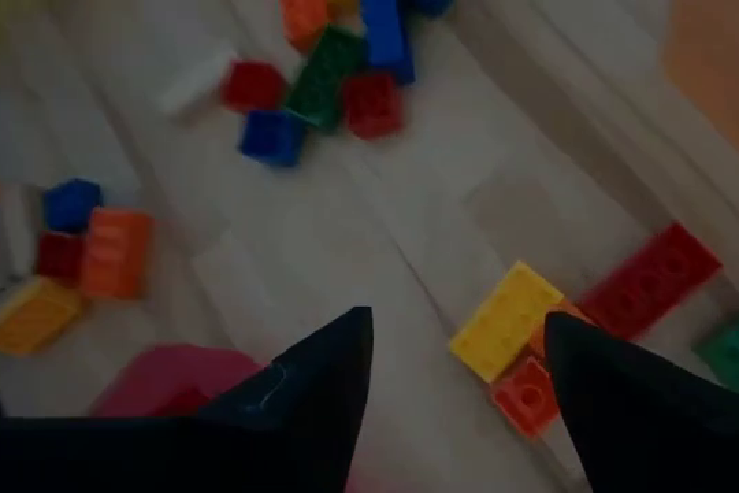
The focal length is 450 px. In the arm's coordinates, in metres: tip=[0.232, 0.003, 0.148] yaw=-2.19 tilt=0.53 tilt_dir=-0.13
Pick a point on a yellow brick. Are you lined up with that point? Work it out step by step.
Yellow brick: at (505, 319)
Spot straight below the gripper: (508, 309)
Gap right in the picture ≈ -0.001 m
Gap up in the picture ≈ -0.006 m
Picture right, in the arm's axes = (cos(yaw), sin(yaw)) = (cos(-2.19), sin(-2.19)) = (-0.580, -0.814)
Picture up, in the arm's axes = (-sin(yaw), cos(yaw)) = (0.814, -0.580)
Move = gap right · picture right + gap up · picture up = -0.001 · (-0.580, -0.814) + (-0.006) · (0.814, -0.580) = (-0.004, 0.004) m
New position = tip + move = (0.232, 0.003) + (-0.004, 0.004) = (0.228, 0.007) m
Length of the move = √((-0.004)² + 0.004²) = 0.006 m
Lined up (within 0.02 m)? 0.006 < 0.02, so yes
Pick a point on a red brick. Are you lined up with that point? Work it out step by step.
Red brick: at (650, 280)
Spot straight below the gripper: (508, 309)
Gap right in the picture ≈ 0.073 m
Gap up in the picture ≈ 0.016 m
Picture right, in the arm's axes = (cos(yaw), sin(yaw)) = (cos(-2.19), sin(-2.19)) = (-0.580, -0.814)
Picture up, in the arm's axes = (-sin(yaw), cos(yaw)) = (0.814, -0.580)
Move = gap right · picture right + gap up · picture up = 0.073 · (-0.580, -0.814) + 0.016 · (0.814, -0.580) = (-0.029, -0.069) m
New position = tip + move = (0.232, 0.003) + (-0.029, -0.069) = (0.203, -0.066) m
Length of the move = √((-0.029)² + (-0.069)²) = 0.075 m
Lined up (within 0.02 m)? 0.075 ≥ 0.02, so no
